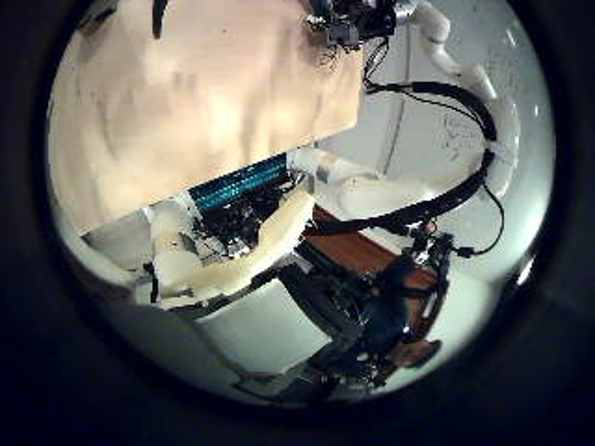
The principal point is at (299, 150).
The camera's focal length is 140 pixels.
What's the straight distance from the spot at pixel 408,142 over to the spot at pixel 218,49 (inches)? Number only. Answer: 46.2
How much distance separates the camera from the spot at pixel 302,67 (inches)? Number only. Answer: 14.2
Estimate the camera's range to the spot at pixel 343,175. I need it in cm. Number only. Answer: 38.1
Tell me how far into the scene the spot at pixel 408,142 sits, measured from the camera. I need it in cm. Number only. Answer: 87.6
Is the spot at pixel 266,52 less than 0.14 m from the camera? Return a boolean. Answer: false
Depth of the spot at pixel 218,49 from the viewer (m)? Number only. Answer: 0.207
